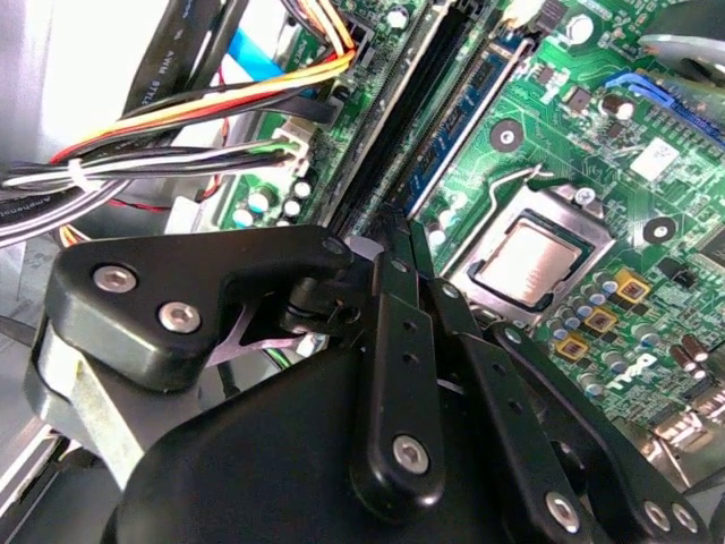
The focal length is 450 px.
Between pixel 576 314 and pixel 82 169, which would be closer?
pixel 82 169

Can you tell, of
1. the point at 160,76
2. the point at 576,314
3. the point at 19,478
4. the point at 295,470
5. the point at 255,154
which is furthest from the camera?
the point at 576,314

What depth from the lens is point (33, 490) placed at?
0.174m

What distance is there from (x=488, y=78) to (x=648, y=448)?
206 millimetres

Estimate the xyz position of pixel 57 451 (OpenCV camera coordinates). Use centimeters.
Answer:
(-11.9, 7.2, 17.4)

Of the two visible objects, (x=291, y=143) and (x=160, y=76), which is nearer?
(x=160, y=76)

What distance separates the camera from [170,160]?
0.123 metres

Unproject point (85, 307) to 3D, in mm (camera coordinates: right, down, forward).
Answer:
(-43, 6, 70)

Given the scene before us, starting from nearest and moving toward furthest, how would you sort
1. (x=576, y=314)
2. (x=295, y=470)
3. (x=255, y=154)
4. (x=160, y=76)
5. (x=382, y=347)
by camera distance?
(x=295, y=470) → (x=382, y=347) → (x=160, y=76) → (x=255, y=154) → (x=576, y=314)

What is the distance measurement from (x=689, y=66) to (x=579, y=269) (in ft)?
0.281

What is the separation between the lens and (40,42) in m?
0.172

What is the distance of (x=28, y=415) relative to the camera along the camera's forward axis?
128 millimetres

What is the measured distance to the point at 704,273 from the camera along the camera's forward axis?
7.33 inches

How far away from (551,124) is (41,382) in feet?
0.541

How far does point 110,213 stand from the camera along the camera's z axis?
0.667 feet

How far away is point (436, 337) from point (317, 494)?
6.0 cm

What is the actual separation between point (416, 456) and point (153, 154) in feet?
0.339

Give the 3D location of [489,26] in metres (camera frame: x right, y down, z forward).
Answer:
(0.040, -0.076, 0.139)

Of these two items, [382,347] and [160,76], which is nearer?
[382,347]

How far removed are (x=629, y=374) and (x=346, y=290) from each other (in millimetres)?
175

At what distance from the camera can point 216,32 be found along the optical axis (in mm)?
108

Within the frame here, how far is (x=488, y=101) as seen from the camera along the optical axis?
0.151 metres

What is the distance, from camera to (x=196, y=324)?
0.076m
